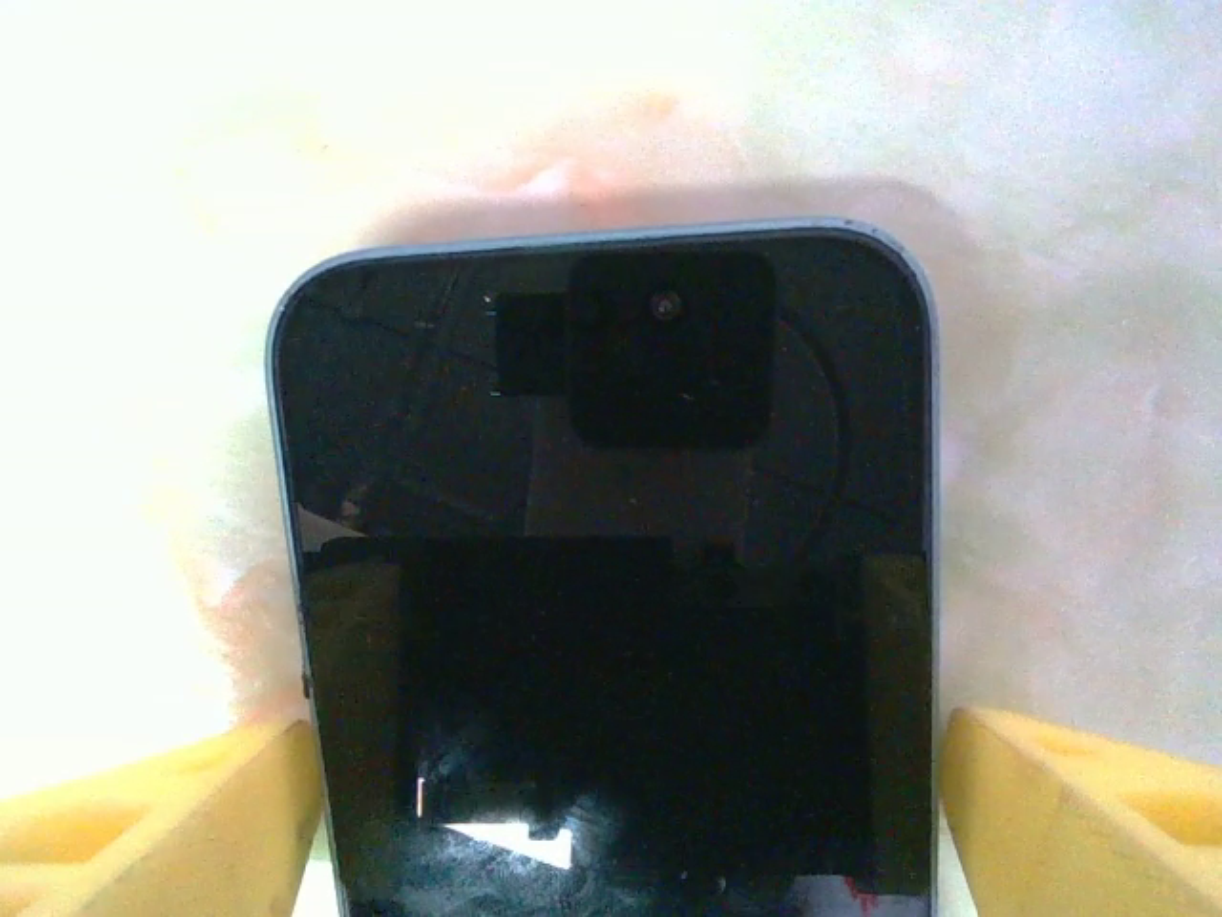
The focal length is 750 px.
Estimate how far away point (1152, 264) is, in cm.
8.7
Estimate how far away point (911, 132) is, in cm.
8.5
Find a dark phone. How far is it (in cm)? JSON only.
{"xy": [611, 574], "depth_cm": 8.7}
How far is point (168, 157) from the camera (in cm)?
8.6
